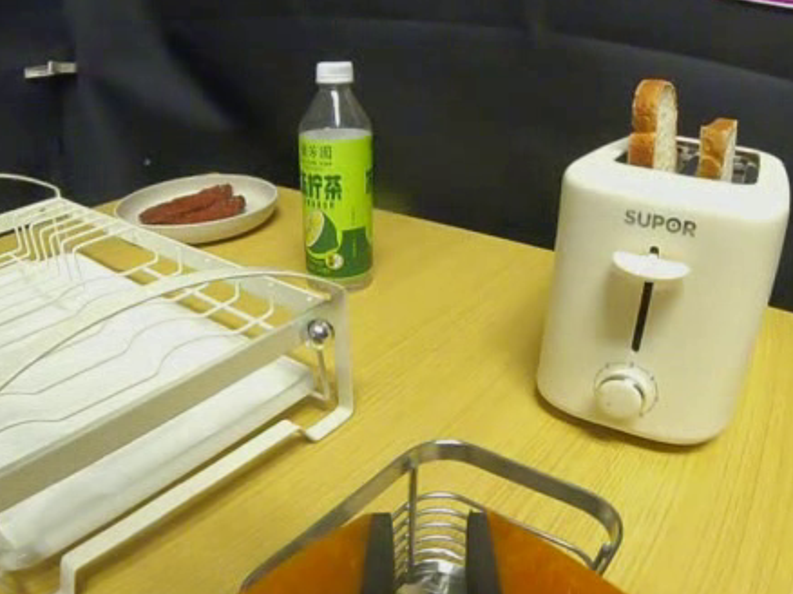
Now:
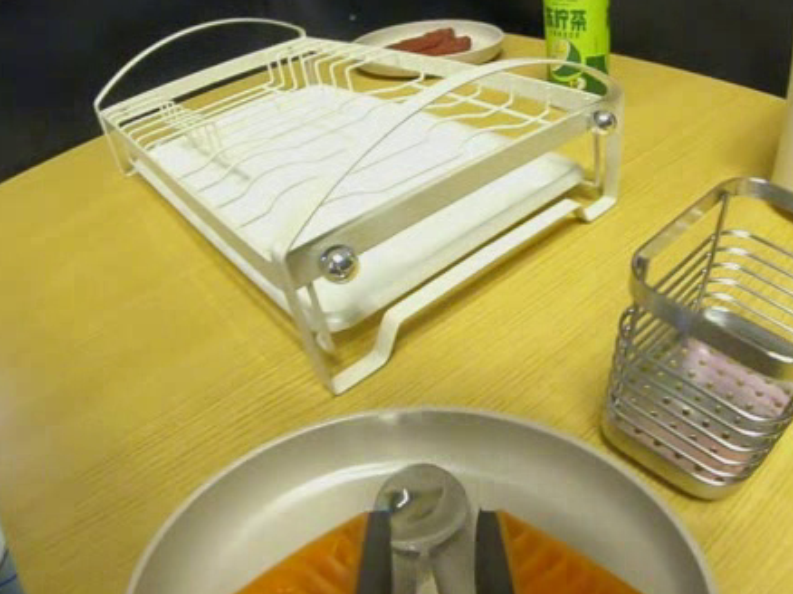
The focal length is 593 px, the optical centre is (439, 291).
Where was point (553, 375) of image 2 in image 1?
out of view
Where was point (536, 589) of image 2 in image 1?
on the gripper
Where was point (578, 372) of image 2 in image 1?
out of view
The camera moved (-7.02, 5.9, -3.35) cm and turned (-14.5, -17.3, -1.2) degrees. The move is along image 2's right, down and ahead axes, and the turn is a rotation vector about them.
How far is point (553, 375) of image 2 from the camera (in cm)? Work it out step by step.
Same point in image 1: out of view, so can't triangulate
Depth ≈ 28.1 cm
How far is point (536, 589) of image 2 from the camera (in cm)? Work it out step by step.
Same point in image 1: it moves with the camera, so can't triangulate
Depth ≈ 10.4 cm
